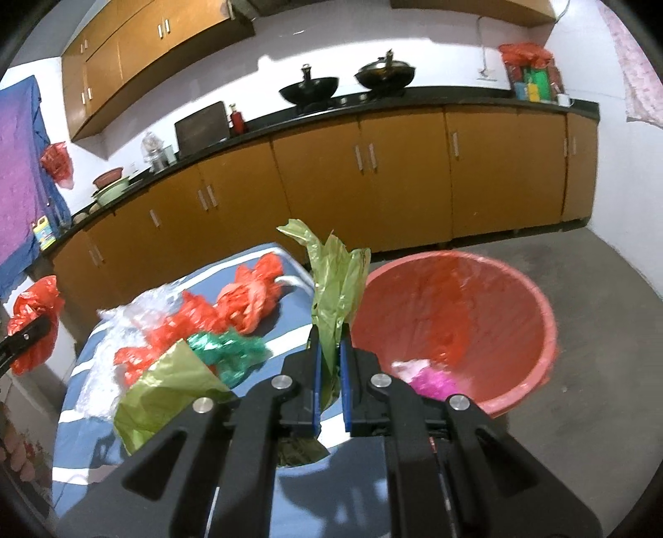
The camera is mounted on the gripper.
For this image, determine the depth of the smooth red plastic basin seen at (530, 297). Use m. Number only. 0.263
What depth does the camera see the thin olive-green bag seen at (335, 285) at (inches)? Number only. 4.2
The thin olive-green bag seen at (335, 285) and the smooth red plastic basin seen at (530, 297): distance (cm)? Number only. 31.0
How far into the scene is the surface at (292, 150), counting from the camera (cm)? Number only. 98.1
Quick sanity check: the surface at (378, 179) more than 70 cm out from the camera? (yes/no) yes
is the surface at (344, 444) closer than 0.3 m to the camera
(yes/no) yes
